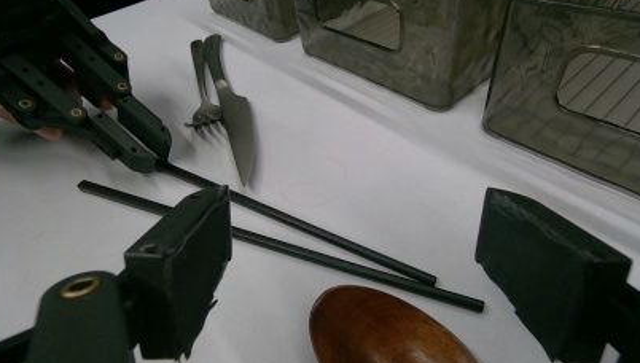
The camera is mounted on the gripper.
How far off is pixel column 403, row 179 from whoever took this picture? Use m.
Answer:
0.186
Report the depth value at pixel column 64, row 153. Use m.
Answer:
0.256
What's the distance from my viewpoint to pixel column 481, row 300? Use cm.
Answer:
13.6
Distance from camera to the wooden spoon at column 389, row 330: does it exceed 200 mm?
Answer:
No.
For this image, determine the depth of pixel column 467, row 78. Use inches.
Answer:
8.5
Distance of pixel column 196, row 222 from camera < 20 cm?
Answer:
Yes.
